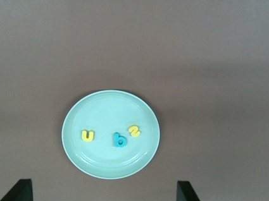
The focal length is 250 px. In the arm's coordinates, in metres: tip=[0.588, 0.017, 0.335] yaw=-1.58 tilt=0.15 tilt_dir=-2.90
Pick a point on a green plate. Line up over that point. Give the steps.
Green plate: at (109, 103)
Going straight down, the gripper lands at: (109, 83)
Offset right in the image ≈ -0.002 m
Offset up in the image ≈ -0.040 m
Image right, in the arm's axes = (cos(yaw), sin(yaw)) = (cos(-1.58), sin(-1.58)) = (-0.009, -1.000)
Image up, in the arm's axes = (-sin(yaw), cos(yaw)) = (1.000, -0.009)
Move = offset right * image right + offset up * image up = -0.002 * (-0.009, -1.000) + (-0.040) * (1.000, -0.009) = (-0.040, 0.002) m
Target = tip + move = (0.588, 0.017) + (-0.040, 0.002) = (0.548, 0.019) m
Length of the move = sqrt((-0.040)^2 + 0.002^2) = 0.040 m
Lined up before the move (within 0.02 m)? 0.040 >= 0.02, so no
